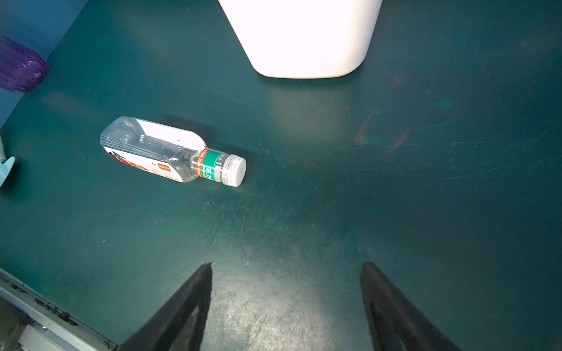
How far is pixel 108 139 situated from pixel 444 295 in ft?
1.488

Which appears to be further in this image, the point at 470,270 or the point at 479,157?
the point at 479,157

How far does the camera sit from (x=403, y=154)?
0.261 metres

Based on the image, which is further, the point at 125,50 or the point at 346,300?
the point at 125,50

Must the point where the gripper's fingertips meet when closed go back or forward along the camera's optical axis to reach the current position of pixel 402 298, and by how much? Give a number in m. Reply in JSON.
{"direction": "back", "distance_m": 0.024}

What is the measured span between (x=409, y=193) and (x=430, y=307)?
114 millimetres

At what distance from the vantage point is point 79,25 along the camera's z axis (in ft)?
1.759

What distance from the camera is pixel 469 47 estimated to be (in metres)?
0.289

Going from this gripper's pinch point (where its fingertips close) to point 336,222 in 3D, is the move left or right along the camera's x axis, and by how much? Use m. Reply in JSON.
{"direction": "right", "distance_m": 0.070}

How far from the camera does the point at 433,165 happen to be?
0.818ft

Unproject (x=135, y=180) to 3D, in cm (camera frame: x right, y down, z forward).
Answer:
(-24.9, 2.8, 33.5)

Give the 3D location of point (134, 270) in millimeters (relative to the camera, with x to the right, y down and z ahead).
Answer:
(-215, 147, 286)

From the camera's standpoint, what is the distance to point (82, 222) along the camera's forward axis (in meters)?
0.330

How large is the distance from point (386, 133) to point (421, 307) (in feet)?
0.639

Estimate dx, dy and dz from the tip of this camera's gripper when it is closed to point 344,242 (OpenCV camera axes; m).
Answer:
(0.078, 0.041, 0.148)

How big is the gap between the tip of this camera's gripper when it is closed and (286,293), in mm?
173

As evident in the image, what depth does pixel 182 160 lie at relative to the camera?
267mm

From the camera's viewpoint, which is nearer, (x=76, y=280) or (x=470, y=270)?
(x=470, y=270)

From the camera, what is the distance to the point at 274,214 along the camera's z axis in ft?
0.887

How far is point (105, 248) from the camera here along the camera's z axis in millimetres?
306

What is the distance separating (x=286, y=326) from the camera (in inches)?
8.96

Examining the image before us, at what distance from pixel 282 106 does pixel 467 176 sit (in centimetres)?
26.0

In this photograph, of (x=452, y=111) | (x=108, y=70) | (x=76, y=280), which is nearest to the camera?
(x=452, y=111)

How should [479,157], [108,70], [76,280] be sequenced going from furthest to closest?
[108,70]
[76,280]
[479,157]

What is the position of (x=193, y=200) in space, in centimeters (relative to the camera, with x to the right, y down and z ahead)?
(-13.6, 5.3, 30.2)

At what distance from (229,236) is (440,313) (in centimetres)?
25.2

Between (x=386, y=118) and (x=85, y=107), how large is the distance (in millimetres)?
591
